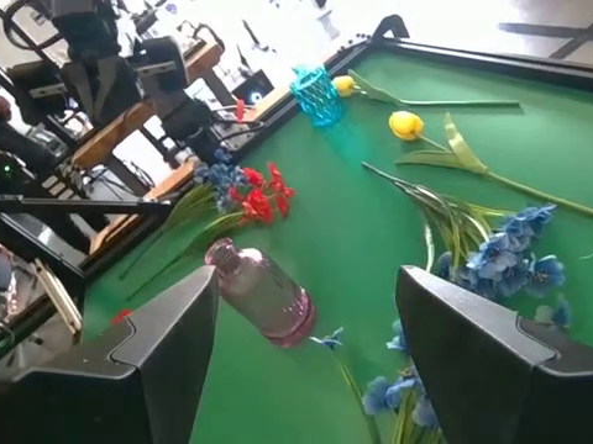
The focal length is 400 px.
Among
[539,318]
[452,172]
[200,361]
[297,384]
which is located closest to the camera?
[200,361]

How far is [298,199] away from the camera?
0.527 m

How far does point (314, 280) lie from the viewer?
425 mm

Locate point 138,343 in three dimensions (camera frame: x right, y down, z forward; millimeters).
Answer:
(-25, 20, 63)

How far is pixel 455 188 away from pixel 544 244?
4.03 inches

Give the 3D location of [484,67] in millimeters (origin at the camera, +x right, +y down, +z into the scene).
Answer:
(226, -187, 489)

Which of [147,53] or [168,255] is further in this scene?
[168,255]

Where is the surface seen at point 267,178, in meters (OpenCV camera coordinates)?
(-0.044, -0.066, 0.600)

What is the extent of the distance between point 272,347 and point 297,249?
0.118 metres

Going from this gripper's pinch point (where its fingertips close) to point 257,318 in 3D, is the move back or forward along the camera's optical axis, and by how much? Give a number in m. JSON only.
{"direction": "forward", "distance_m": 0.261}

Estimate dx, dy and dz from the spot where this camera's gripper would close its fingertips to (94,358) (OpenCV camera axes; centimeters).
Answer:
(-3.6, 0.3, -5.1)

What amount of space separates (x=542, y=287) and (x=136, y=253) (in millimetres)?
580

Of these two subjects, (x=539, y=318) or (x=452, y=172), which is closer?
(x=539, y=318)

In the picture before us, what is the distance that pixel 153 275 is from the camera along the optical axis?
597 mm

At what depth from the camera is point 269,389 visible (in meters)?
0.372

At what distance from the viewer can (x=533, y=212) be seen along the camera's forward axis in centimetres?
32.2

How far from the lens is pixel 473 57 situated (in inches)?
19.82

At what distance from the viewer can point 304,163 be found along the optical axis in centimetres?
57.2

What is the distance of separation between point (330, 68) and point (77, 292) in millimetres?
588

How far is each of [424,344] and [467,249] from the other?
10.32 inches

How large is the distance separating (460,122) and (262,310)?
30.2 centimetres

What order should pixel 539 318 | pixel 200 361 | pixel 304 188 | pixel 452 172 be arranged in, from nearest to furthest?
pixel 200 361
pixel 539 318
pixel 452 172
pixel 304 188

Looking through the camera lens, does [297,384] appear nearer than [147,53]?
Yes

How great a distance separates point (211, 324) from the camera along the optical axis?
93 millimetres

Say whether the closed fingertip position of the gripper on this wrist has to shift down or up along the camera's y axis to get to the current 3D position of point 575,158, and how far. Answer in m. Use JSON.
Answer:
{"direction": "up", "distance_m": 0.073}

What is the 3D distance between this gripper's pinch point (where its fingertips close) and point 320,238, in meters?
0.352

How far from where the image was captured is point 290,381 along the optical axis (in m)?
0.365
